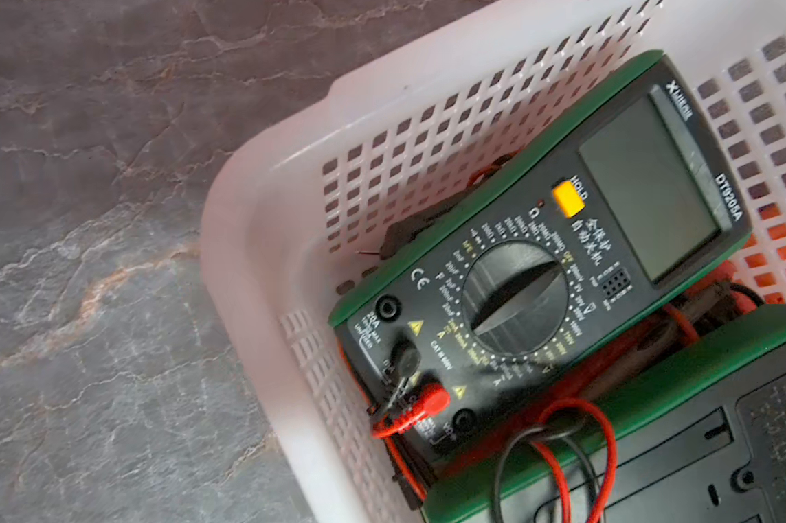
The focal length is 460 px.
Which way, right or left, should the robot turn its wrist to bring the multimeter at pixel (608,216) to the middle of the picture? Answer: right
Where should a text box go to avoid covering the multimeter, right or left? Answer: left
